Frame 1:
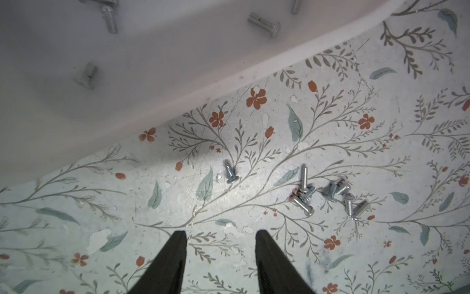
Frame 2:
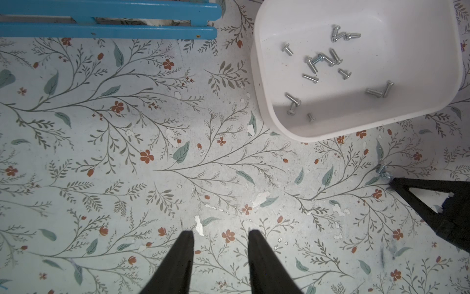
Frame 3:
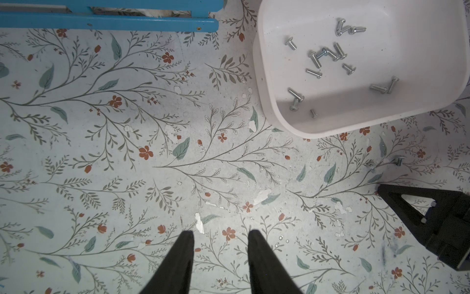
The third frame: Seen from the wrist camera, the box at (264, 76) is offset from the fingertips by 4 cm to the right.
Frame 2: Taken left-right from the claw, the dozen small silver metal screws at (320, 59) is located 14 cm to the right.
